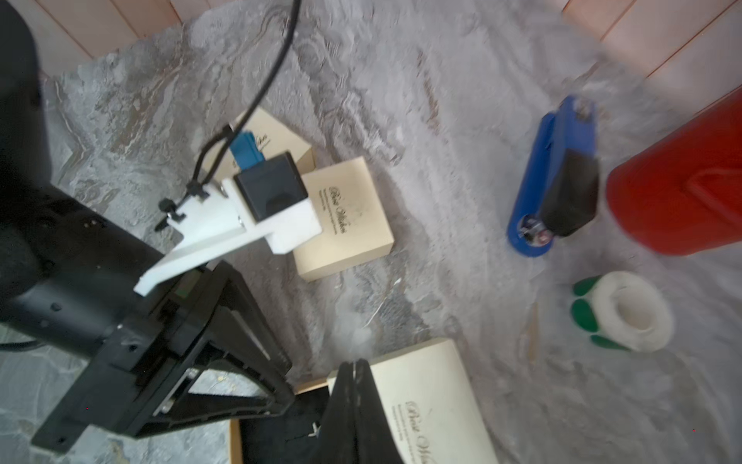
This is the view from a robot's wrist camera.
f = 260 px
Would the horizontal pixel coordinate of the centre be smaller than that of the blue stapler? Yes.
Dragging the blue stapler to the left in the image: away from the centre or toward the centre? Toward the centre.
